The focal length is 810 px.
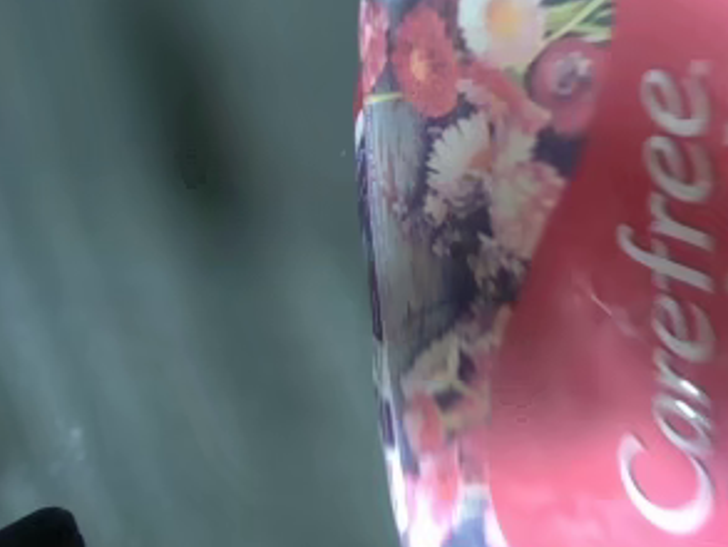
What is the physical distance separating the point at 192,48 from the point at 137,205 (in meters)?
0.036

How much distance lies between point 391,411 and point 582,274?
0.124ft

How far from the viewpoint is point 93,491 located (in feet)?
0.674

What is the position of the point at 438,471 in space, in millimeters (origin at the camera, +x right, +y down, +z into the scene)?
(12, 32, 130)

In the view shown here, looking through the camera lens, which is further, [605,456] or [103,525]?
[103,525]

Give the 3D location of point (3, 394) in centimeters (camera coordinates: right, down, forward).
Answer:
(-8.2, 2.8, 20.2)

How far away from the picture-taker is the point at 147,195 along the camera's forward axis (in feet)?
0.614

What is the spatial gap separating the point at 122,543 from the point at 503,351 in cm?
12.8

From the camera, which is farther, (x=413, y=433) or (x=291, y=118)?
(x=291, y=118)

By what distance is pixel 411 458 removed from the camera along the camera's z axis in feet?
0.429

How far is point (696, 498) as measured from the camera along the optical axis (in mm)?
122

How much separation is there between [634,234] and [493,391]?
3.3cm

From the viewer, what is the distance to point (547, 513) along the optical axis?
0.417ft

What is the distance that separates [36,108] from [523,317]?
0.121 m

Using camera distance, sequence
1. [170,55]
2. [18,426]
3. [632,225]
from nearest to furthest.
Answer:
[632,225], [170,55], [18,426]

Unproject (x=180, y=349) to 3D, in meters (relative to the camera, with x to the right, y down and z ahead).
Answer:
(-0.041, 0.017, 0.195)

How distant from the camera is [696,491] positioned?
122 mm

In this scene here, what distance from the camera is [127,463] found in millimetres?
203

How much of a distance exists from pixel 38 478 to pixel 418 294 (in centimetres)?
12.6

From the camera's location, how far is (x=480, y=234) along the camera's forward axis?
12.0 centimetres

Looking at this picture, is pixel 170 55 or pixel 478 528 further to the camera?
pixel 170 55

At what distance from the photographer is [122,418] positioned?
200 mm

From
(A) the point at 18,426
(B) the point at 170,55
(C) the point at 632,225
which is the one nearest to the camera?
(C) the point at 632,225
